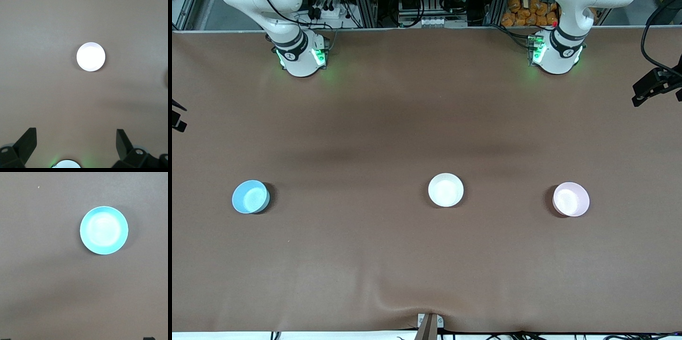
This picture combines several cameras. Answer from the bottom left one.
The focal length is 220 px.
Measured across, the blue bowl at 104,230 comes to 125 millimetres.
